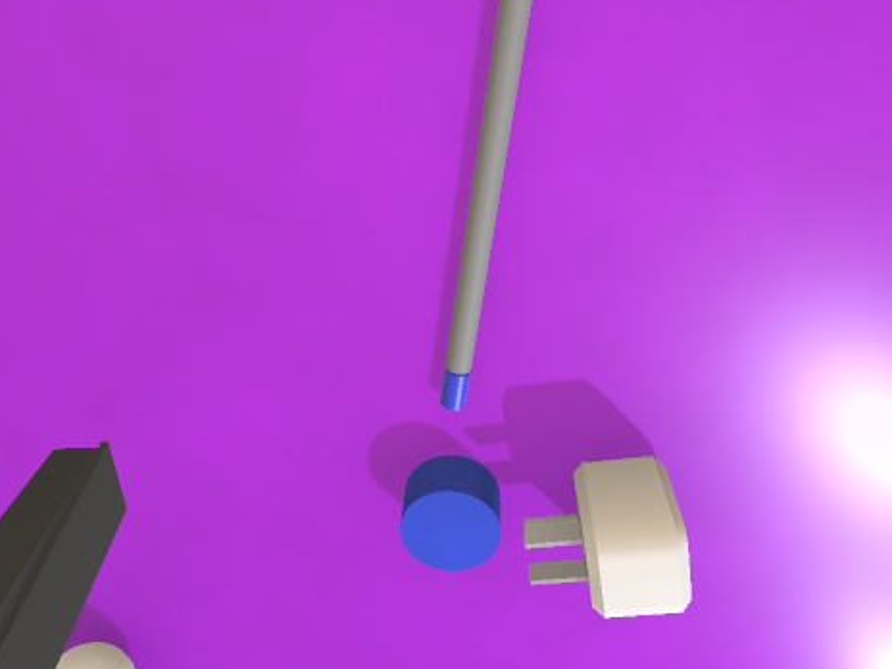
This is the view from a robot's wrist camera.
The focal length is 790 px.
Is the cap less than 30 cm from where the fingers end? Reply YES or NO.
YES.
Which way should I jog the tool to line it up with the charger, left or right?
Right.
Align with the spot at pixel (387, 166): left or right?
Left.
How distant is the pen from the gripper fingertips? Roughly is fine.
About 10 cm.
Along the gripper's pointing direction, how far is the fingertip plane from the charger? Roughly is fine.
About 6 cm.
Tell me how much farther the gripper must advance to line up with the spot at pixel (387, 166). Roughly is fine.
About 11 cm.
